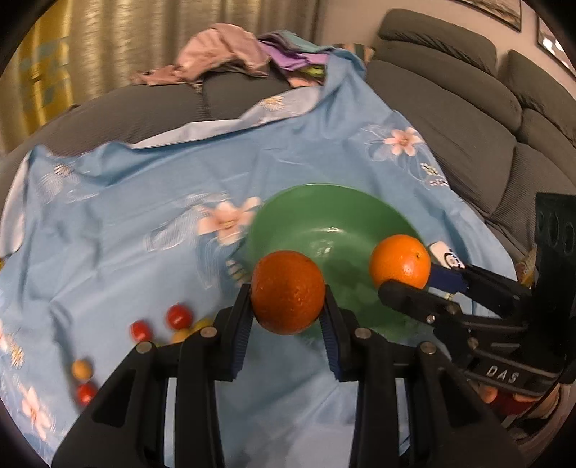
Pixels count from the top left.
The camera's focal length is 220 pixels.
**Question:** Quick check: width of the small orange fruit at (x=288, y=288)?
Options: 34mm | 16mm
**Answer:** 34mm

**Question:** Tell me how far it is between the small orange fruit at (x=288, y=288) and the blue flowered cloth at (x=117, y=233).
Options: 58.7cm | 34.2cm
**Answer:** 34.2cm

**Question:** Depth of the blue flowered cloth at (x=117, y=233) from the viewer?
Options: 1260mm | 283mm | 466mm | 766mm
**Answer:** 283mm

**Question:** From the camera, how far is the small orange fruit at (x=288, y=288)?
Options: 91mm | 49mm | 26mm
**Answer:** 91mm

